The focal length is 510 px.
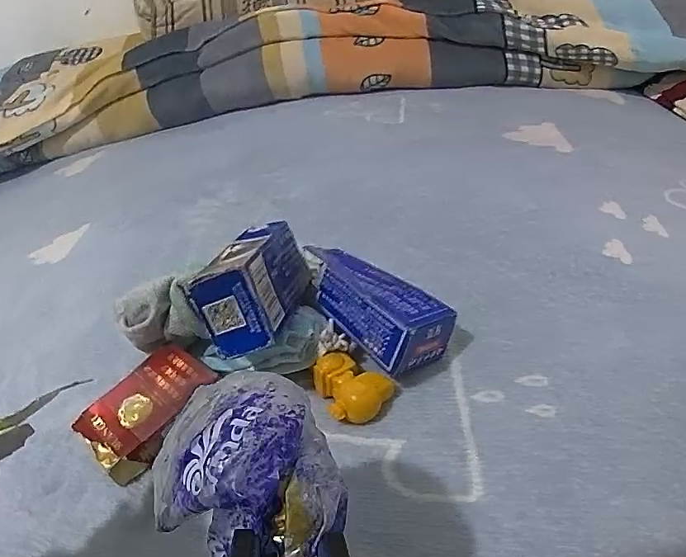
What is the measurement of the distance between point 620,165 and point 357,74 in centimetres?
42.0

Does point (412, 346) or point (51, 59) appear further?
point (51, 59)

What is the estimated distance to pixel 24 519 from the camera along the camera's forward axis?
0.232m

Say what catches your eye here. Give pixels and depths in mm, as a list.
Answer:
- bed sheet [579, 354]: 291 mm
- blue boxes [385, 321]: 268 mm
- purple bag [246, 457]: 117 mm

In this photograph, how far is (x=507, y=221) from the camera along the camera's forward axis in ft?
1.394

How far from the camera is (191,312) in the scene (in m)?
0.292

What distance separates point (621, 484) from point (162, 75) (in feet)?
2.801

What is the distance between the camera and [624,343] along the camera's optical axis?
295 mm

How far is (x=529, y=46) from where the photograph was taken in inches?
27.91

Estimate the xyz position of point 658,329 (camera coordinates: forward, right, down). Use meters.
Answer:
(0.301, 0.218, 0.020)

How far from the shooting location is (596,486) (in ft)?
0.712

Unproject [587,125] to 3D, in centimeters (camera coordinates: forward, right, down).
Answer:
(62.5, 33.5, -23.0)

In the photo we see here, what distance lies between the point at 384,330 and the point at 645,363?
0.173 m

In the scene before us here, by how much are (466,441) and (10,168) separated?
988 mm

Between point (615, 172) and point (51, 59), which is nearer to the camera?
point (615, 172)

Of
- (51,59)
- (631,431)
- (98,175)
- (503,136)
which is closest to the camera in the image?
(631,431)

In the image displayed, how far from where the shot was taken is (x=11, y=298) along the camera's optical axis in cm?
44.6

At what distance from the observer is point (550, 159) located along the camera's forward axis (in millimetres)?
529
